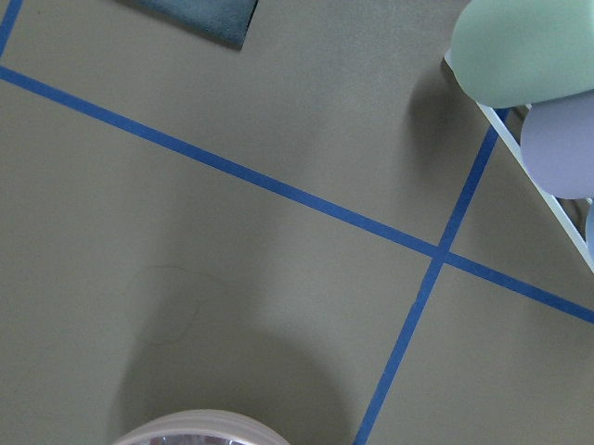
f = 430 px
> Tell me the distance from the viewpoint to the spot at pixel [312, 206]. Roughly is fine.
approx. 35 cm
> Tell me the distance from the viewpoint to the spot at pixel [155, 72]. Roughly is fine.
approx. 35 cm
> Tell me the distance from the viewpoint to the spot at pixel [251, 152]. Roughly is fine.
approx. 35 cm
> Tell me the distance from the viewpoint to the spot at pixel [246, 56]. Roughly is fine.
approx. 35 cm
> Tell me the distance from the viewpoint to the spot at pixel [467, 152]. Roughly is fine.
approx. 35 cm
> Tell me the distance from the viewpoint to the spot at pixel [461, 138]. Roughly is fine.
approx. 35 cm
